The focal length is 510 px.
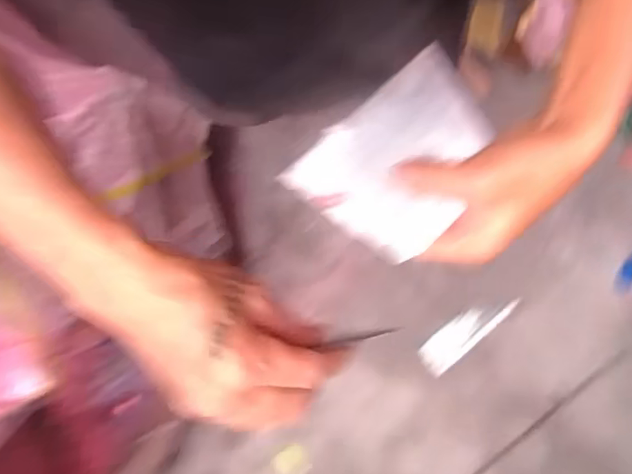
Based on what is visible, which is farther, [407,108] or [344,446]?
[344,446]

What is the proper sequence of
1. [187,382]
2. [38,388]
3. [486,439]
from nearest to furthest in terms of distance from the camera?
[187,382] < [38,388] < [486,439]

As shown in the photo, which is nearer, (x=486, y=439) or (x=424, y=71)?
(x=424, y=71)

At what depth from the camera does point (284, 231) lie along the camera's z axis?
1390 mm

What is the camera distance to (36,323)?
72.6 cm

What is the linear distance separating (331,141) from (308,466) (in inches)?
49.44

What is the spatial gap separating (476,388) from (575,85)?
121.1 cm

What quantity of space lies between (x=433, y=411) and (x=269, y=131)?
856 mm

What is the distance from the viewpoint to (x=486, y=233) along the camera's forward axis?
1.019 ft

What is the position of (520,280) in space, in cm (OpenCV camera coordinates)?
(55.3, 11.4, 134.6)

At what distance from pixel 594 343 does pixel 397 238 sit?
118.9 cm

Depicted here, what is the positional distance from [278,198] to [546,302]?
0.786 meters

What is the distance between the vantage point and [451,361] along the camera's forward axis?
53.39 inches

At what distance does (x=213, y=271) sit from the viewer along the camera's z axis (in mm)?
330

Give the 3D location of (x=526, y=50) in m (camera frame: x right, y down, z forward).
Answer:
(0.511, -0.454, 1.140)

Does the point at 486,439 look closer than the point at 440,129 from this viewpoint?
No

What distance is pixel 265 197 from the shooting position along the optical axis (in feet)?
4.583

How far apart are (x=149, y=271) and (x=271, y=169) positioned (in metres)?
1.106

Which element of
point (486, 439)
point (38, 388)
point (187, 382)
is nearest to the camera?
point (187, 382)

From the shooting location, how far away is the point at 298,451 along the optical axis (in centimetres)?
140.4

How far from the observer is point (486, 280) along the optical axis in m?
1.360

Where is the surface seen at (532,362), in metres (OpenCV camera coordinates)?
(0.579, 0.328, 1.355)

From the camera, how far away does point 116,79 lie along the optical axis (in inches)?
34.62
